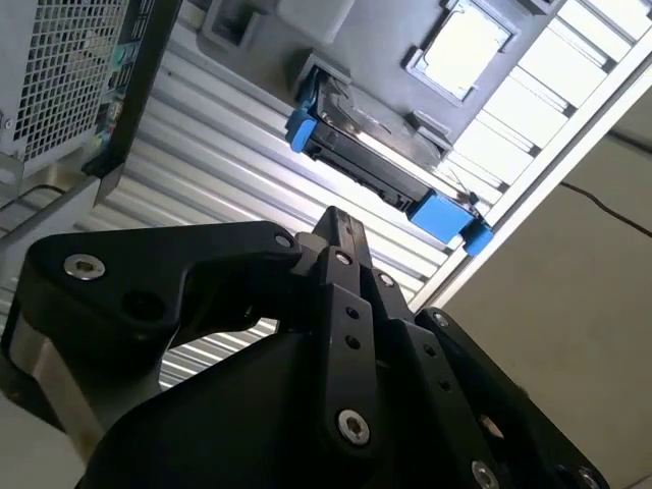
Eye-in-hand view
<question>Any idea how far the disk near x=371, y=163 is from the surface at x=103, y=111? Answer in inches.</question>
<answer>8.2 inches</answer>
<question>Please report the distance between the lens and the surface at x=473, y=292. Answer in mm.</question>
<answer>The depth is 1394 millimeters.</answer>
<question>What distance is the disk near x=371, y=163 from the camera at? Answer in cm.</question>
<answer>Roughly 19.6 centimeters.</answer>
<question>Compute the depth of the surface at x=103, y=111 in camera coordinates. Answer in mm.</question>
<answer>Roughly 285 millimeters.</answer>
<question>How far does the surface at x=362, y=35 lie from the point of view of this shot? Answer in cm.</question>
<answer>Approximately 29.5 centimeters.</answer>
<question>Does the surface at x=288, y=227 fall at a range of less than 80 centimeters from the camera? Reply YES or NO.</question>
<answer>YES</answer>
